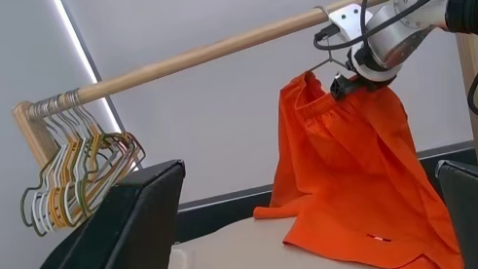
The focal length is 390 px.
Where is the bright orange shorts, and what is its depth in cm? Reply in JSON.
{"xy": [353, 173], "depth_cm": 64.9}
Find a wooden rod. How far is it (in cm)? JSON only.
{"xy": [207, 55], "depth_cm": 67.7}
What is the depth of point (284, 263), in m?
0.56
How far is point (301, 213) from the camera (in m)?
0.64
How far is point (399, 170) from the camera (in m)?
0.58
